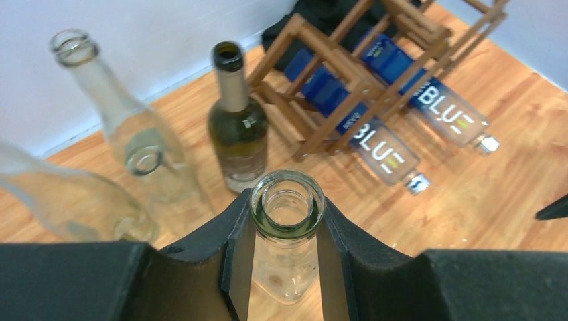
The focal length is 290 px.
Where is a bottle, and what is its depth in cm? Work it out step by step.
Pixel: (237, 120)
Edges: (208, 125), (261, 107)
Span in pixels = sqrt((261 - 208)^2 + (125 - 107)^2) = 56 px
True span: about 6.4 cm
Depth = focal length * true span / span in pixels = 290 * 6.4 / 56 = 33.1 cm
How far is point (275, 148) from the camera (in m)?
0.54
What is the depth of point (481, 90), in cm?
64.4
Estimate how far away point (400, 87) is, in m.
0.40
